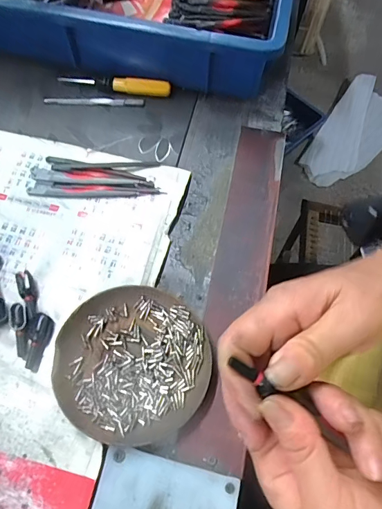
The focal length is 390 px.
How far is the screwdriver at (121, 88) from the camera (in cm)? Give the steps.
Opposite edges: (57, 79), (172, 88)
Actual size across the line of sight ≈ 12.7 cm
Apparent size = √((172 − 57)² + (88 − 79)²) = 115 px
Depth = focal length × actual size / apparent size = 390 × 12.7 / 115 = 43.1 cm
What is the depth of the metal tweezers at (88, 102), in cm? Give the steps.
Opposite edges: (43, 101), (145, 102)
Actual size across the line of sight ≈ 11.2 cm
Apparent size = √((145 − 43)² + (102 − 101)²) = 102 px
Depth = focal length × actual size / apparent size = 390 × 11.2 / 102 = 42.8 cm
